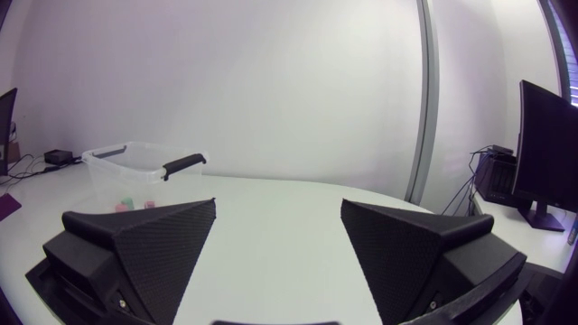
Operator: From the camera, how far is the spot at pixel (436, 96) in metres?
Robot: 0.538
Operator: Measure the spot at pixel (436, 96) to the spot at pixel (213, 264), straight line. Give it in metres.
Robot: 0.799
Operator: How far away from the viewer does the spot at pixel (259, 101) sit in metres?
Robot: 0.764
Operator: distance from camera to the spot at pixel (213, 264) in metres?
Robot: 0.323
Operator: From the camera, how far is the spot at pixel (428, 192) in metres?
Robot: 0.894
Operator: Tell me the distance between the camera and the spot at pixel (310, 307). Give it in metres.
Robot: 0.243
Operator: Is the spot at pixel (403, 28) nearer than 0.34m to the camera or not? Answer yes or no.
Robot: no
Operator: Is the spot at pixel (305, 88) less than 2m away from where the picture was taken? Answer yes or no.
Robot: yes
